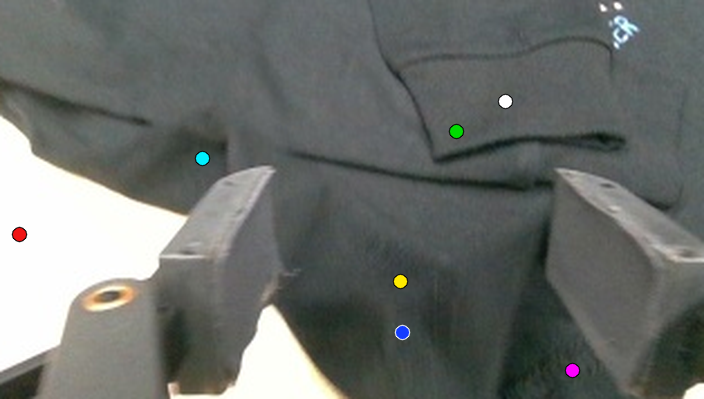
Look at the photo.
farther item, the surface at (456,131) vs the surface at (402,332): the surface at (456,131)
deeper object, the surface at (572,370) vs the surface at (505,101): the surface at (505,101)
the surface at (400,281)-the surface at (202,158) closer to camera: the surface at (400,281)
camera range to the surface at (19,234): 7 in
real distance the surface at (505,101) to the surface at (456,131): 1 in
